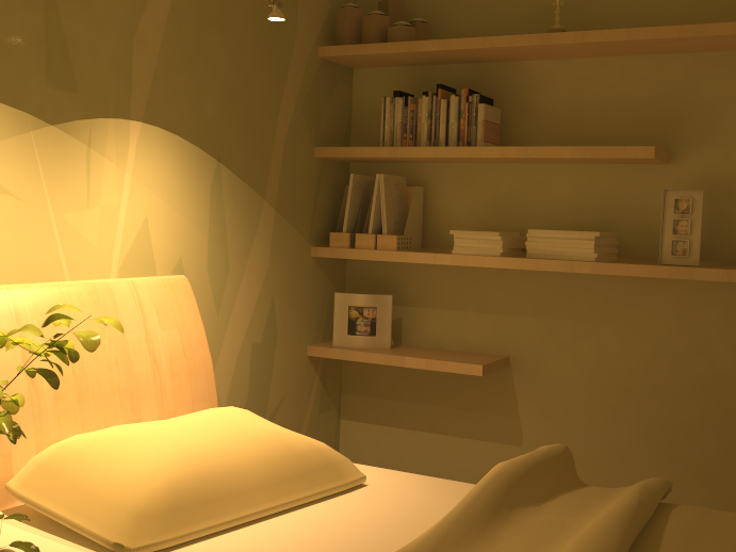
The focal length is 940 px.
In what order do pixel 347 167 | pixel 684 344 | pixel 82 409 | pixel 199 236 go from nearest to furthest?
1. pixel 82 409
2. pixel 199 236
3. pixel 684 344
4. pixel 347 167

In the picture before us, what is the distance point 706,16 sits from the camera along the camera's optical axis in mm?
3352

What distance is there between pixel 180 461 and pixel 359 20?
7.17ft

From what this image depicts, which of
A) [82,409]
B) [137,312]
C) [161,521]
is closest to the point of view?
[161,521]

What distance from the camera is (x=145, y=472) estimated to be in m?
2.09

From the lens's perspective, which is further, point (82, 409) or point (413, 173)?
point (413, 173)

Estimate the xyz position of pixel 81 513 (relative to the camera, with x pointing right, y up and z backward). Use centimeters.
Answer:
(-61, -51, -204)

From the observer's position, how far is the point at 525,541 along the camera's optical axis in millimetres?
2029

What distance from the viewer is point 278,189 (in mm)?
3559

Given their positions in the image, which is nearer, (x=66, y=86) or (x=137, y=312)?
(x=66, y=86)

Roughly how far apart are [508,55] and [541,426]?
1434mm

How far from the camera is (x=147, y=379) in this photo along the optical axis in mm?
2705

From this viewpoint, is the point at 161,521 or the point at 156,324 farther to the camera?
the point at 156,324

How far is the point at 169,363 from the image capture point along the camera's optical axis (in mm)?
2803

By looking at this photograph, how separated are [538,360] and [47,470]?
207 cm

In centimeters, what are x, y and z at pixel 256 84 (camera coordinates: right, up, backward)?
(-40, 69, -339)

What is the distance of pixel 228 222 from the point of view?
10.8 ft

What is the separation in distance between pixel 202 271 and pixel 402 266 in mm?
1035

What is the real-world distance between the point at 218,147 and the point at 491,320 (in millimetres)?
1300

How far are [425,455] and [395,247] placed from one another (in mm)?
903

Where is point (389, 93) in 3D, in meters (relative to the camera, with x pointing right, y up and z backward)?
(0.09, 0.77, -3.95)

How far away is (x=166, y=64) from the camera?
2946 millimetres

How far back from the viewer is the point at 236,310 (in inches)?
133
